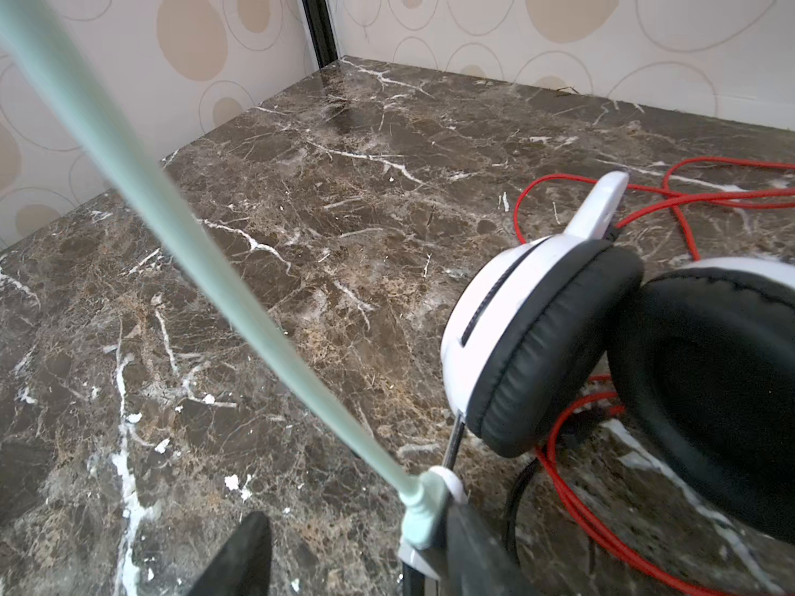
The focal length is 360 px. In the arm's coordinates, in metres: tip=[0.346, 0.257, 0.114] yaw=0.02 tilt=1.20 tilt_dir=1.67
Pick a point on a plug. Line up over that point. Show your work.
Plug: pixel (423, 514)
Going straight down, the gripper lands at: (401, 585)
Gap right in the image ≈ 0.016 m
Gap up in the image ≈ 0.012 m
Image right, in the arm's axes = (cos(yaw), sin(yaw)) = (cos(0.02), sin(0.02)) = (1.000, 0.020)
Image up, in the arm's axes = (-sin(yaw), cos(yaw)) = (-0.020, 1.000)
Move = gap right * image right + gap up * image up = 0.016 * (1.000, 0.020) + 0.012 * (-0.020, 1.000) = (0.016, 0.012) m
Goal = tip + move = (0.346, 0.257) + (0.016, 0.012) = (0.362, 0.269) m
Distance to move = sqrt(0.016^2 + 0.012^2) = 0.02000 m
Lined up before moving (within 0.02 m)? 0.02000 >= 0.02, so no
